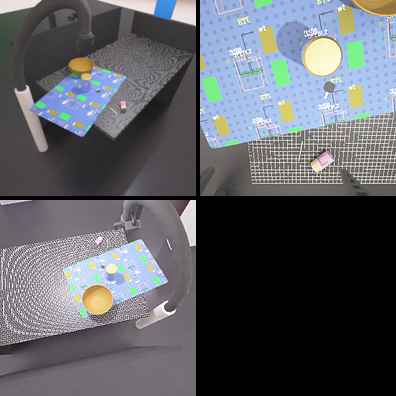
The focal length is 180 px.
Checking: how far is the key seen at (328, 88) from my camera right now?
around 470 mm
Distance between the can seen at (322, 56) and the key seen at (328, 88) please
around 141 mm
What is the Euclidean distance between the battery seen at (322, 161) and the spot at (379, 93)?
around 235 mm
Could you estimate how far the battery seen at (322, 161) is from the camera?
around 498 mm
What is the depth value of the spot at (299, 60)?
around 452 mm
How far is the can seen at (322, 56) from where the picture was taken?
around 343 mm
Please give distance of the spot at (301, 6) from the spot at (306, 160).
around 405 mm
